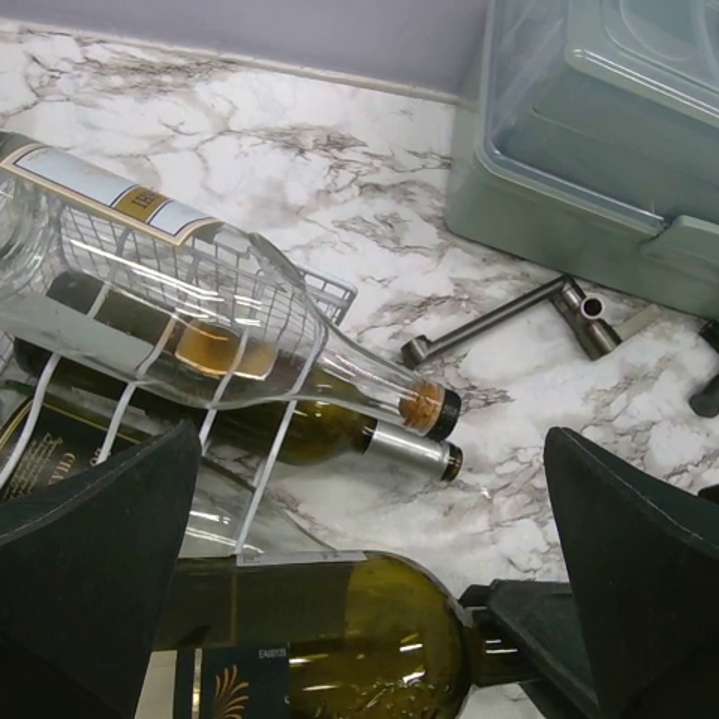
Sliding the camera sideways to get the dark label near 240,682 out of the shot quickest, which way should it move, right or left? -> right
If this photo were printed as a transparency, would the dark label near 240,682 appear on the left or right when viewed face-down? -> right
